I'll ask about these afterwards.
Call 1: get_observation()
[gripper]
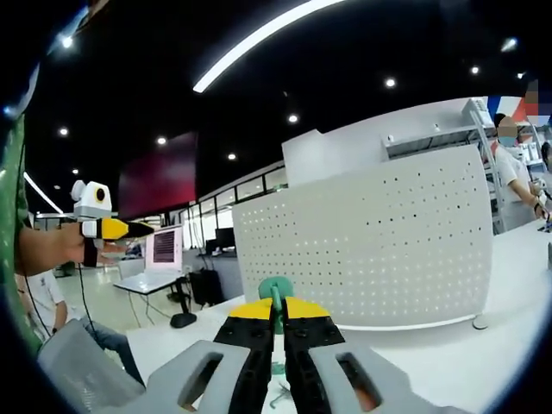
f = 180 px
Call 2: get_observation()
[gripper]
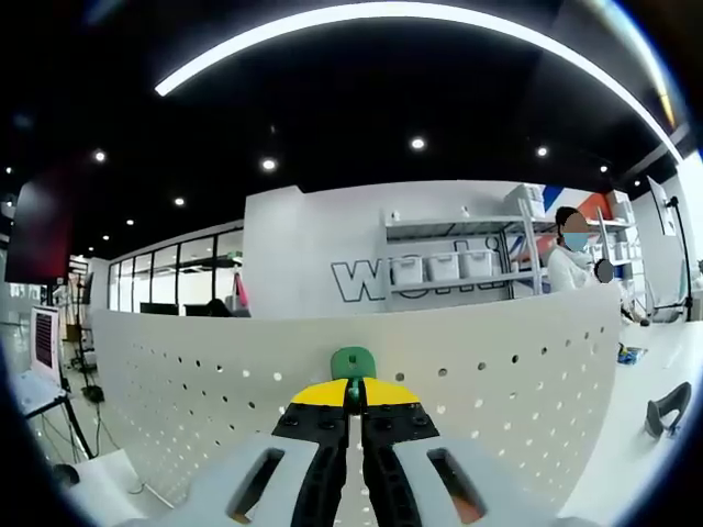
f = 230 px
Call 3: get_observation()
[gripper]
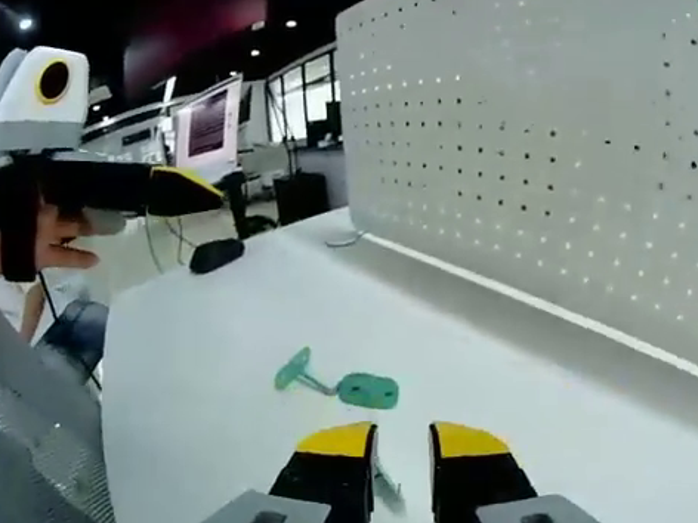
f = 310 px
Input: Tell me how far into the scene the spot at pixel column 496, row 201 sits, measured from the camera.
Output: approximately 288 millimetres
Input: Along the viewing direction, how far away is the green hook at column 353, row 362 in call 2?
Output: approximately 128 millimetres
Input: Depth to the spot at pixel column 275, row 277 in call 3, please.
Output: approximately 422 millimetres
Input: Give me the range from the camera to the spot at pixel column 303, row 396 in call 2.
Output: approximately 85 millimetres
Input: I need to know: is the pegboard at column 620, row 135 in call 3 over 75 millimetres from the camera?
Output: yes
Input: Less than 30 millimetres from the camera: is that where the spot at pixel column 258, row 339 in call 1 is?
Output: no
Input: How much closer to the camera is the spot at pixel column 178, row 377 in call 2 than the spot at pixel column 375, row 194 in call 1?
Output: 188 millimetres
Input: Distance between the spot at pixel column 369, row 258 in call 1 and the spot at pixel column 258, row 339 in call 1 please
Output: approximately 349 millimetres
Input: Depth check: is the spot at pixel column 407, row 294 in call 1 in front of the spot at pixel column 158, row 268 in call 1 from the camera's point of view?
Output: yes
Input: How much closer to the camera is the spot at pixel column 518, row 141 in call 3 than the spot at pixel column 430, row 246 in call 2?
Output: 2316 millimetres
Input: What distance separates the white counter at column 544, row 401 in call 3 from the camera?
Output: approximately 178 millimetres
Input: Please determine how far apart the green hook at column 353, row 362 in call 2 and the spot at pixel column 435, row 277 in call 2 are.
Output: approximately 1967 millimetres
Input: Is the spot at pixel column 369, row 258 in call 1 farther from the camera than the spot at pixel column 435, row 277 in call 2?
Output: no
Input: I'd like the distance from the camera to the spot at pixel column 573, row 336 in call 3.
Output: approximately 230 millimetres
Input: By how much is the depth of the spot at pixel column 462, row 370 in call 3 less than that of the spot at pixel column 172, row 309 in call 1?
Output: 1908 millimetres
